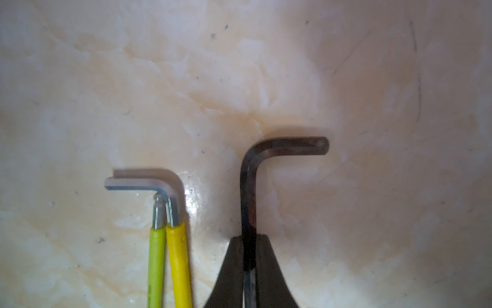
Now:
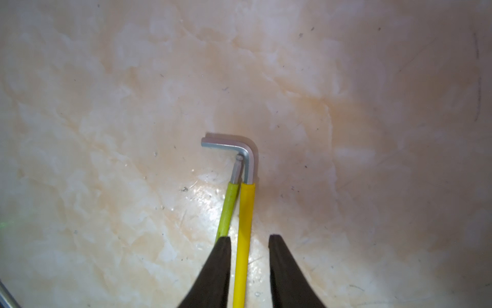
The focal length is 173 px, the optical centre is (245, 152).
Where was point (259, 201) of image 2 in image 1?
[195, 241]
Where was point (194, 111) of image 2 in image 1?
[92, 145]
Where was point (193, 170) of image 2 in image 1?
[107, 217]
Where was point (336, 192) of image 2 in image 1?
[279, 217]
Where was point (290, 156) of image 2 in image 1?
[223, 185]
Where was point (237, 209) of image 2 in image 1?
[167, 257]
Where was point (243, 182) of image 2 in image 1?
[168, 226]
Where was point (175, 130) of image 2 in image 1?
[73, 172]
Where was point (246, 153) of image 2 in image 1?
[165, 193]
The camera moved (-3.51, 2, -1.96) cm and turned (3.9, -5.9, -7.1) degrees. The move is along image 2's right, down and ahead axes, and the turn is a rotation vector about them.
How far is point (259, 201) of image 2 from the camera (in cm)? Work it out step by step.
In image 1: (195, 241)
Lens distortion: small, but non-square pixels can throw off triangulation
Depth ≈ 12.0 cm
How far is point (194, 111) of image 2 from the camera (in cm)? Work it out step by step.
In image 1: (92, 145)
Lens distortion: small
Without the rotation = (92, 145) rotated by (-3.9, 5.9, 7.1) degrees = (123, 141)
Parallax in x = 123 - 194 = -71 px
Pixels from centre = 123 - 245 = -122 px
Depth = (focal length × move right - pixels from centre × move ahead) / parallax = (173 × (-3.51) - (-122) × (-1.96)) / (-71) = (-607.23 - 239.12) / (-71) = -846.35 / (-71) = 11.9 cm
